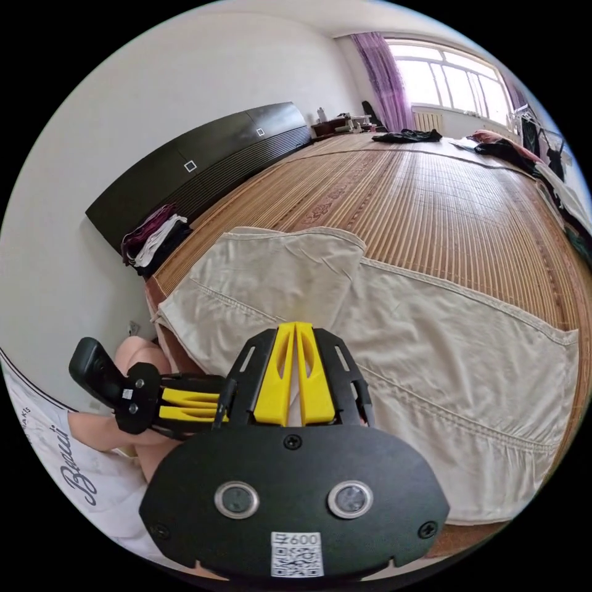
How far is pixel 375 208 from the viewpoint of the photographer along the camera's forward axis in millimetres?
390

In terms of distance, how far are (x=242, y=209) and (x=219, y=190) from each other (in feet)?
2.945

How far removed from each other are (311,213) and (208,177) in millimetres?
1346

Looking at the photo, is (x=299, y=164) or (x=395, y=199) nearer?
(x=395, y=199)

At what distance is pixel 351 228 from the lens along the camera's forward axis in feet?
1.245

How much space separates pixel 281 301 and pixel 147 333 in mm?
1789

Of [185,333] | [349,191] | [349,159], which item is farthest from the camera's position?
[349,159]

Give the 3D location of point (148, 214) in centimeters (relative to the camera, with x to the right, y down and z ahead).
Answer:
(-112.9, -71.4, 97.0)

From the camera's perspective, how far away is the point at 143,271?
2.616ft

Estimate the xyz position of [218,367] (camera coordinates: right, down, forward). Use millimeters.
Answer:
(-116, 97, 247)

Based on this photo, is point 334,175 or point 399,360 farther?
point 334,175

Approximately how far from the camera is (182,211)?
45.34 inches

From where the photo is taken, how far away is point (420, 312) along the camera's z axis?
0.705ft

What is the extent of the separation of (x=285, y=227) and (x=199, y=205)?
124.6cm

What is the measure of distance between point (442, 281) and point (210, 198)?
168.6 centimetres

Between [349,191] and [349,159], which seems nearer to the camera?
[349,191]

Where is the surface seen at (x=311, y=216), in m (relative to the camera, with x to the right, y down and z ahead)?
(0.054, -0.259, 0.470)

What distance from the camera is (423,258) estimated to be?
262 millimetres

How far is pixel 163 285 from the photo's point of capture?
2.060 ft

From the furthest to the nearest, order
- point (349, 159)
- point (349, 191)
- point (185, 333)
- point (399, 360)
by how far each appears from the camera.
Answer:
point (349, 159)
point (349, 191)
point (185, 333)
point (399, 360)

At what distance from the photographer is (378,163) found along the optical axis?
551 millimetres

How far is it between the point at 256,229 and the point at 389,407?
0.538m

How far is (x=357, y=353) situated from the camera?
22.2 cm
